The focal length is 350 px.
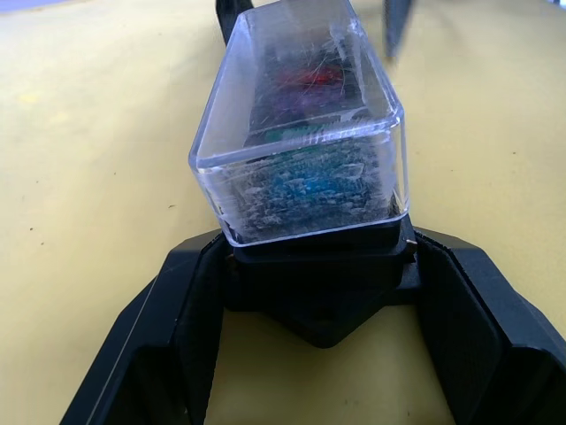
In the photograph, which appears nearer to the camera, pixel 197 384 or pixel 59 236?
pixel 197 384

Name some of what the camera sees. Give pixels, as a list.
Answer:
- clear cover (300, 124)

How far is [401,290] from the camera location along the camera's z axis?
3.12 inches

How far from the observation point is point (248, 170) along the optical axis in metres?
0.065

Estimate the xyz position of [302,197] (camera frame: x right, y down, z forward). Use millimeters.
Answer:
(4, -2, 68)

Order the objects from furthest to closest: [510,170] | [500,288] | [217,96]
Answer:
[510,170]
[217,96]
[500,288]

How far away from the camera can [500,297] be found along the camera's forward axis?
0.198ft

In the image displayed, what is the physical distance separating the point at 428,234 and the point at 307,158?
3.9 cm

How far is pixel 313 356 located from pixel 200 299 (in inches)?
1.34

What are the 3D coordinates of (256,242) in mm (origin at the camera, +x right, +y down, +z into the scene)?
(-5, 7, 74)

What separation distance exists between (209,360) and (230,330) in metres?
0.017

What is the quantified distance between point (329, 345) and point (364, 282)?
0.059 feet

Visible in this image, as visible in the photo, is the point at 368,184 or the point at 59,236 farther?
the point at 59,236

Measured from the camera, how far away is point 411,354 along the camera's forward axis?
8.2 centimetres

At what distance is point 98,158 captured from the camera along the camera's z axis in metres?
0.155

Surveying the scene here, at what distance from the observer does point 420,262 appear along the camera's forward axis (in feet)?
0.266

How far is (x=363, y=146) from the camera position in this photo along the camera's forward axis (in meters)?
0.062

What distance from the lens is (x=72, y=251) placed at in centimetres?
11.7
